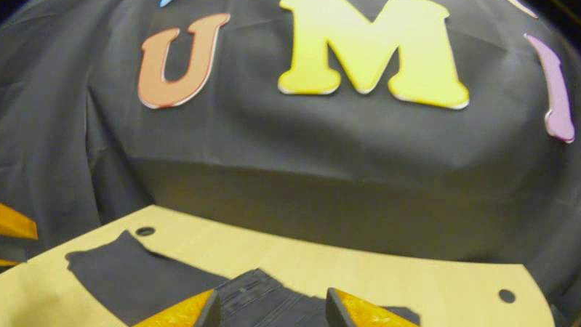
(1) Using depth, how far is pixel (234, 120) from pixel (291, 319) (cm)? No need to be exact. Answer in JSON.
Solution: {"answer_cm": 43}
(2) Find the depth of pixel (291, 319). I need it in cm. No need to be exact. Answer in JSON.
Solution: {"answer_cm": 26}
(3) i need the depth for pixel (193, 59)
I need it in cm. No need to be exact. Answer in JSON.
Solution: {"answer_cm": 47}
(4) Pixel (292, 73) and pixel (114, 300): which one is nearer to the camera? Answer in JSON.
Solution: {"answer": "pixel (114, 300)"}
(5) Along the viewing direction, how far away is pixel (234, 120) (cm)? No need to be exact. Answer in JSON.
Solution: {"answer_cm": 48}
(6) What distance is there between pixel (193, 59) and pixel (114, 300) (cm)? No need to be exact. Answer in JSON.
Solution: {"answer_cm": 59}
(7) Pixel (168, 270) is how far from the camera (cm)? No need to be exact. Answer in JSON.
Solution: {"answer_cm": 35}
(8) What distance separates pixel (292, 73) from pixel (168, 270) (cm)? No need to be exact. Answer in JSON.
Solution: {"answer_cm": 49}
